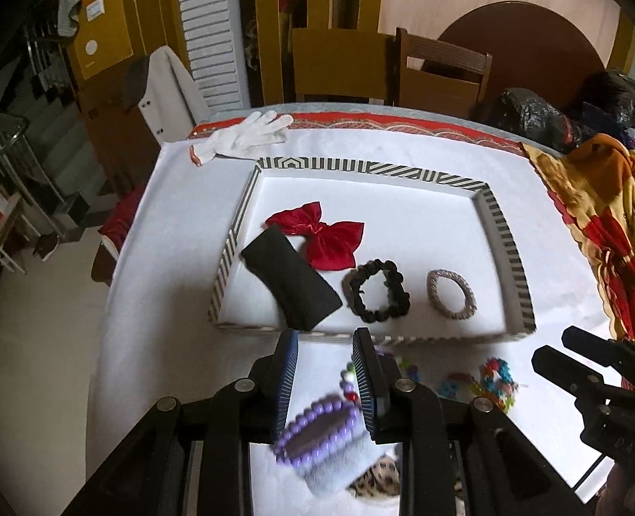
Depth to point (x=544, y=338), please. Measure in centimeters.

22.2 cm.

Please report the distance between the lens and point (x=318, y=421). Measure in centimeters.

18.3 cm.

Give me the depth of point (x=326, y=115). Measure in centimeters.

46.5 cm.

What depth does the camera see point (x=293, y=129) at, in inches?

16.9 in.

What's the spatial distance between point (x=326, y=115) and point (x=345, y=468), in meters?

0.542 m.

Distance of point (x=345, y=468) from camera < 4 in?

No.

